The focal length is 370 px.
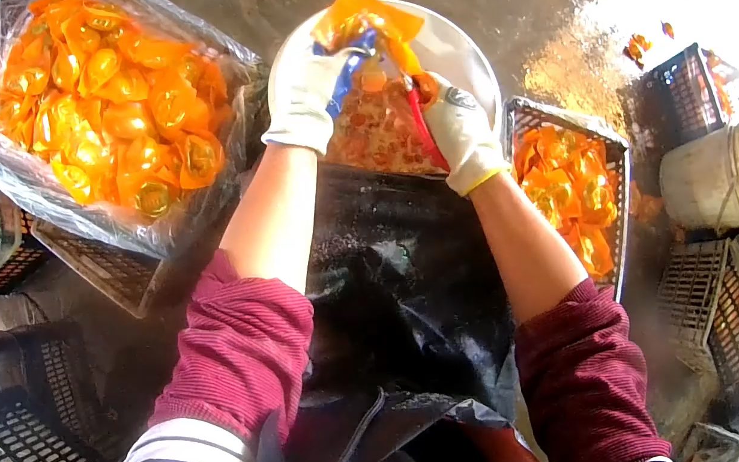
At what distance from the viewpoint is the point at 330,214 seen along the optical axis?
35.2 centimetres

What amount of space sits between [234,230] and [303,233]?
60 millimetres

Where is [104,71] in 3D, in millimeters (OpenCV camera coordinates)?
(-374, -238, 396)

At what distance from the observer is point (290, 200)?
0.303 m

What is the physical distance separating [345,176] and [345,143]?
1.090ft

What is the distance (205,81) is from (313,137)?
11.50 inches

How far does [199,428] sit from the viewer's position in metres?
0.170

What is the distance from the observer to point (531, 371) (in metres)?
0.258

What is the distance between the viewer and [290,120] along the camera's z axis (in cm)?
31.2

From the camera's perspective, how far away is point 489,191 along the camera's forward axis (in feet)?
1.084

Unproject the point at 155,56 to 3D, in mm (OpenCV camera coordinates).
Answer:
(-295, -251, 416)

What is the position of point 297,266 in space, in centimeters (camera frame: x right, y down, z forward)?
(-6.0, 3.0, 30.6)

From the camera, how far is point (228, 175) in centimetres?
47.4

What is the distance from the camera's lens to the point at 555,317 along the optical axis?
255 millimetres

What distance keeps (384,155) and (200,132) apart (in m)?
0.333

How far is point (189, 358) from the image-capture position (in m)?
0.207
